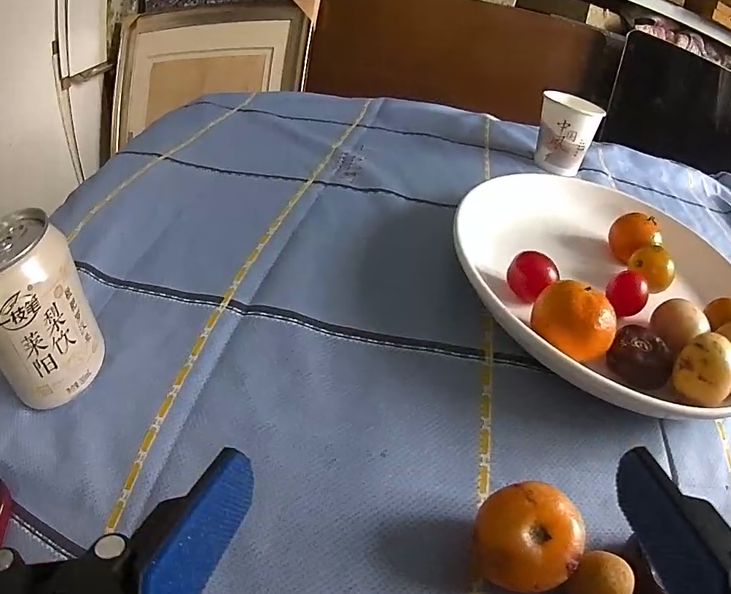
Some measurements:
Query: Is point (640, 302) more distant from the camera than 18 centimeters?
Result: yes
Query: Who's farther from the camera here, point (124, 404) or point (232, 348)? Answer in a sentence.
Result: For point (124, 404) versus point (232, 348), the deeper object is point (232, 348).
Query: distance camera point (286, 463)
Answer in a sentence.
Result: Relative to the camera, point (286, 463) sits at a depth of 18.8 centimeters.
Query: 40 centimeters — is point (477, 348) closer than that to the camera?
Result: yes
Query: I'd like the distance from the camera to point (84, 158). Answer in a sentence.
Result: From where the picture was taken, point (84, 158) is about 122.6 centimeters away.
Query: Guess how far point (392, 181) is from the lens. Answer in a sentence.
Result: The depth of point (392, 181) is 39.6 centimeters.
